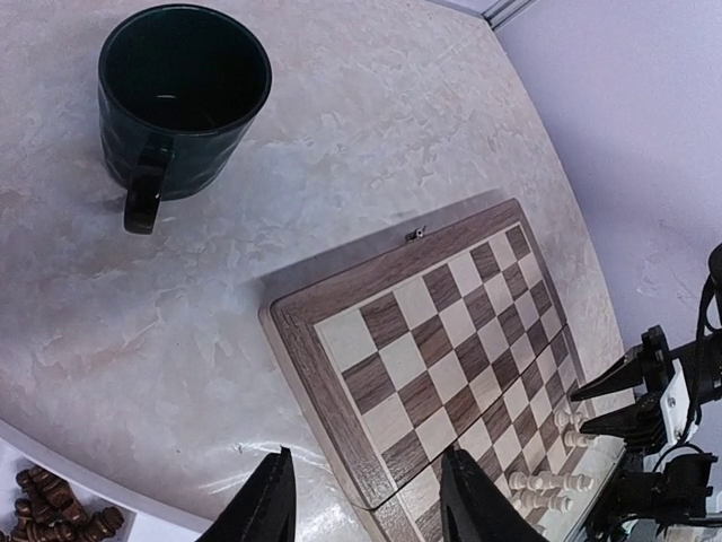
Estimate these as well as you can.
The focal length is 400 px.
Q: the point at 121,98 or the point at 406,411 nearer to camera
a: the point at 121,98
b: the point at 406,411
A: a
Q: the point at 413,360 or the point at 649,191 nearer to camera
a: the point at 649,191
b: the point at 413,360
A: b
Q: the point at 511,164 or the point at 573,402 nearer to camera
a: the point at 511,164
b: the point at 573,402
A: b
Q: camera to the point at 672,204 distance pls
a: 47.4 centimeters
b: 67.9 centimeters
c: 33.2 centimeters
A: a
